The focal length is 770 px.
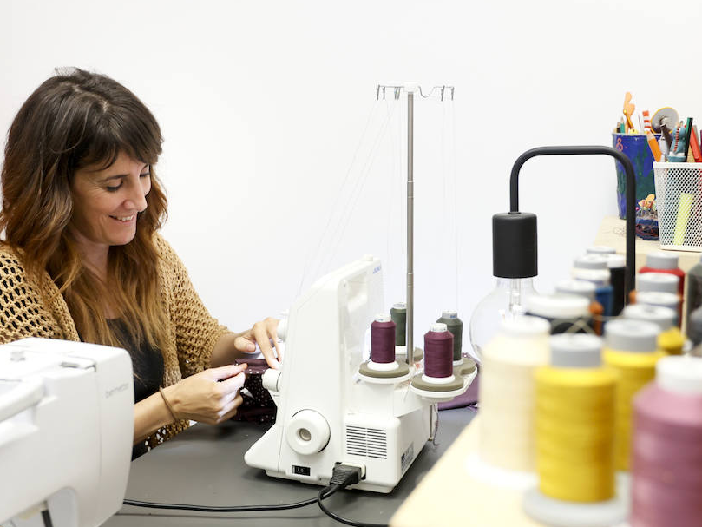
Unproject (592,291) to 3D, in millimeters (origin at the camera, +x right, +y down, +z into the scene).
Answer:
(193, 22, 617)

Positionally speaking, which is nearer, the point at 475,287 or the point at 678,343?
the point at 678,343

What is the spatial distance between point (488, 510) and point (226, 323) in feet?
6.44

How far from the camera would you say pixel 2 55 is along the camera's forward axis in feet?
8.35

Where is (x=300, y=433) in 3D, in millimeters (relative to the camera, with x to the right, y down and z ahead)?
(-78, 262, 1205)

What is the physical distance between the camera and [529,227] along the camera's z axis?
969 mm

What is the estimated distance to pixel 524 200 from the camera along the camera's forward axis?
2009 millimetres

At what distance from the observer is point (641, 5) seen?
72.5 inches

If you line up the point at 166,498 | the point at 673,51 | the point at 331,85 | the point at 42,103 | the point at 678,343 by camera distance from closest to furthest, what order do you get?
1. the point at 678,343
2. the point at 166,498
3. the point at 42,103
4. the point at 673,51
5. the point at 331,85

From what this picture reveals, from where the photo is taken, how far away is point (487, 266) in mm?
2074

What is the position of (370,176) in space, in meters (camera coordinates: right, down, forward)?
(0.05, -0.24, 2.15)

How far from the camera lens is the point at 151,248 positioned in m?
1.75

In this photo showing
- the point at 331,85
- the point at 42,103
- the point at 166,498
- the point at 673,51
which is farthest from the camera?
the point at 331,85

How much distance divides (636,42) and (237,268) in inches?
50.3

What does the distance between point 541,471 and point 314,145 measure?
1816 millimetres

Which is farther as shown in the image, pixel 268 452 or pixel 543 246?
pixel 543 246

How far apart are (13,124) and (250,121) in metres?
0.84

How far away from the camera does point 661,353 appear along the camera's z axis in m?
0.50

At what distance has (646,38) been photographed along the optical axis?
1849 mm

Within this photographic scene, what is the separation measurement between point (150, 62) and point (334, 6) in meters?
0.62

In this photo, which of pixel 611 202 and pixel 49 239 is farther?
pixel 611 202

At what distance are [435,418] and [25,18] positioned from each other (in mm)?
1983

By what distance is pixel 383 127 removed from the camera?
6.96 ft
